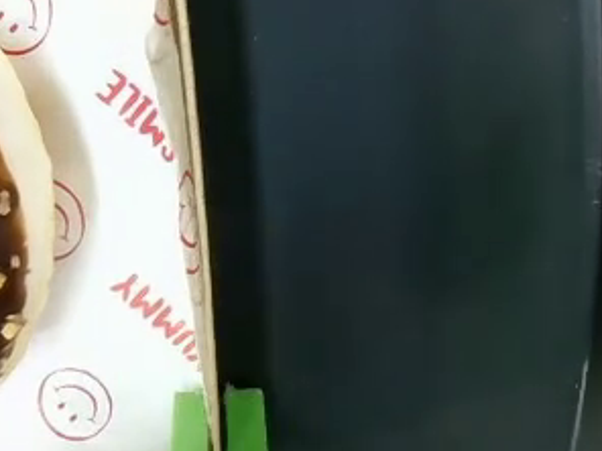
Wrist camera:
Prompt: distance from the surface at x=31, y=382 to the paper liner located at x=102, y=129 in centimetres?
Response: 5.8

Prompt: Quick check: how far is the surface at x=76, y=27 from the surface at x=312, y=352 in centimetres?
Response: 8.1

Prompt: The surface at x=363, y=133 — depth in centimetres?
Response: 14.0

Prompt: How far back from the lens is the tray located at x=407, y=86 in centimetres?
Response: 13.7

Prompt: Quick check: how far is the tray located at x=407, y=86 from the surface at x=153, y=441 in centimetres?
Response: 8.8

